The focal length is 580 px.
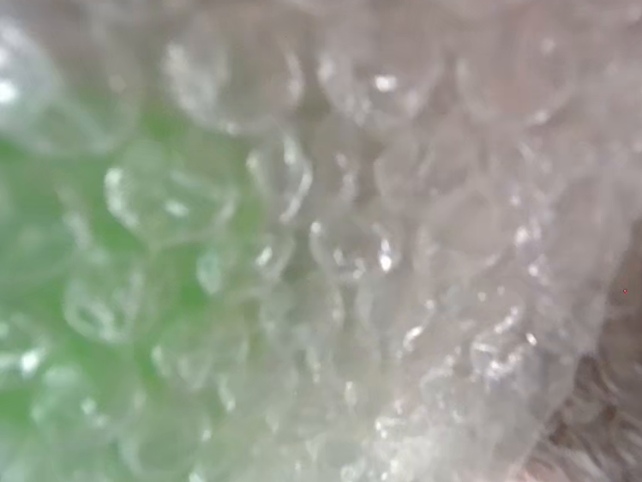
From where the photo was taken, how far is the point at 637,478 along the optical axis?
9.0 centimetres

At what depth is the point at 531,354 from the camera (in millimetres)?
92

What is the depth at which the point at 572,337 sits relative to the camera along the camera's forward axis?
8.9 centimetres

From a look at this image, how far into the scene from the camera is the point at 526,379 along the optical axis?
9.5cm
